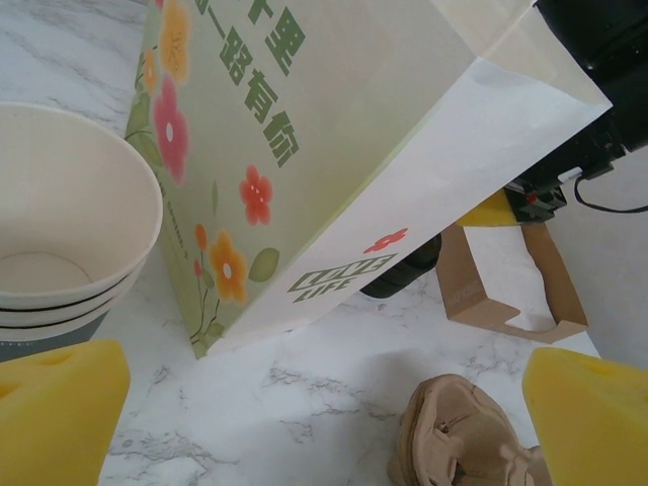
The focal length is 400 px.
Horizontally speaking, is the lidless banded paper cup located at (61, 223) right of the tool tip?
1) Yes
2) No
2) No
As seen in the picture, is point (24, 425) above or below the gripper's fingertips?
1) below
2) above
1) below
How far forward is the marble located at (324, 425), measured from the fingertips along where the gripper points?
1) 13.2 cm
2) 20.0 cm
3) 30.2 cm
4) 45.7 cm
1) 13.2 cm
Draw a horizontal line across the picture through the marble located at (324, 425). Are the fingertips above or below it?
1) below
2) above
2) above
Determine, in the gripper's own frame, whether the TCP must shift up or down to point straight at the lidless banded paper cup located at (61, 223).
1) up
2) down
2) down
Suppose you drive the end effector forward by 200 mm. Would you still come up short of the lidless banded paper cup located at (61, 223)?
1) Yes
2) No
2) No
